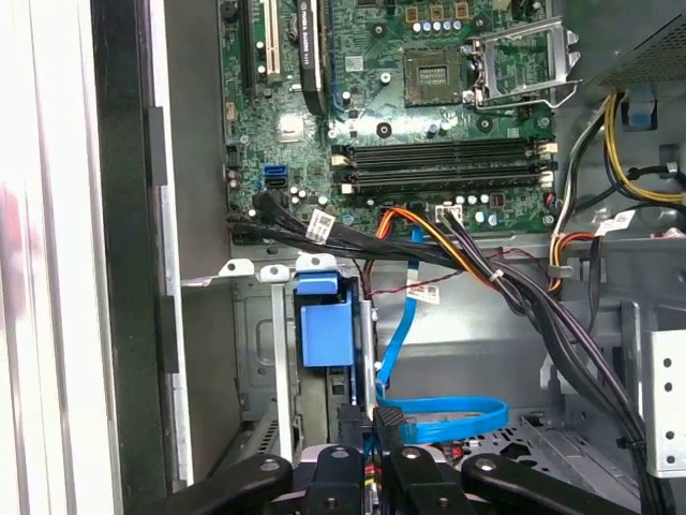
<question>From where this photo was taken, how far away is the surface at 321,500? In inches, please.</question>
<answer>Roughly 3.6 in.</answer>
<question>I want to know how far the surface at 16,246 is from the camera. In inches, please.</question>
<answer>Roughly 13.8 in.</answer>
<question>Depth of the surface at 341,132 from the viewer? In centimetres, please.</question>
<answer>Roughly 32.0 cm.</answer>
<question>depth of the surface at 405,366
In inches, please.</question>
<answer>Roughly 13.4 in.</answer>
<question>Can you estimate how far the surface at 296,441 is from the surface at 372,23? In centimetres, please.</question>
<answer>Roughly 29.4 cm.</answer>
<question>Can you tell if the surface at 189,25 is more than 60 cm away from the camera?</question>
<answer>No.</answer>
